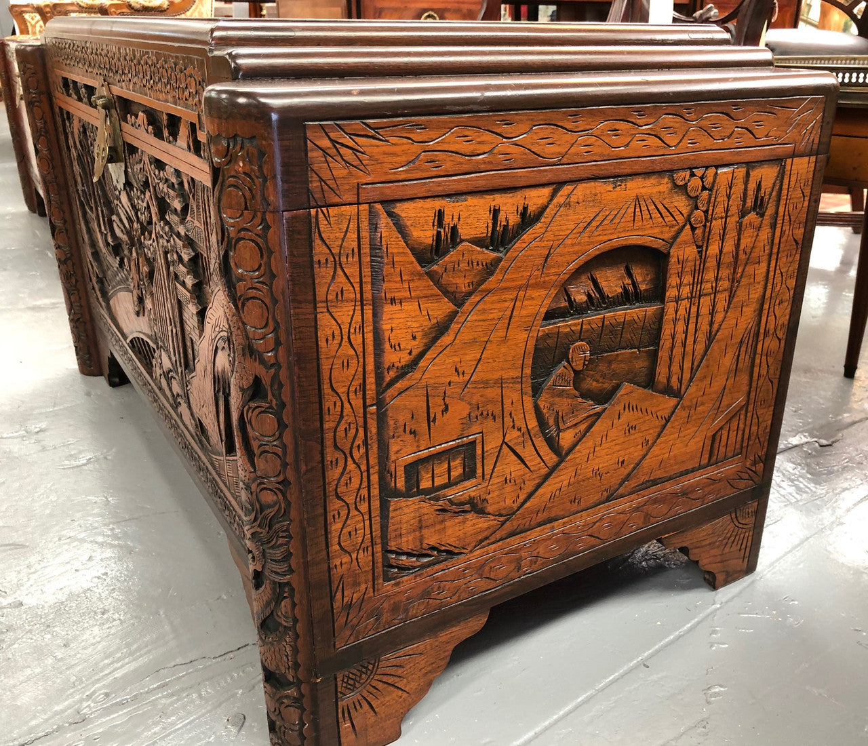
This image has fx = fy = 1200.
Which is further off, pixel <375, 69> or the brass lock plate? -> The brass lock plate.
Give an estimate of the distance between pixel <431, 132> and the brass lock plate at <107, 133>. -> I get 683 millimeters.
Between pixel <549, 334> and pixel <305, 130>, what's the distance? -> Roughly 379 millimeters.
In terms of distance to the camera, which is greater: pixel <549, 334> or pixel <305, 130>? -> The more distant is pixel <549, 334>.
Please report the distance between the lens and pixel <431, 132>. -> Somewhere near 1165 millimeters.
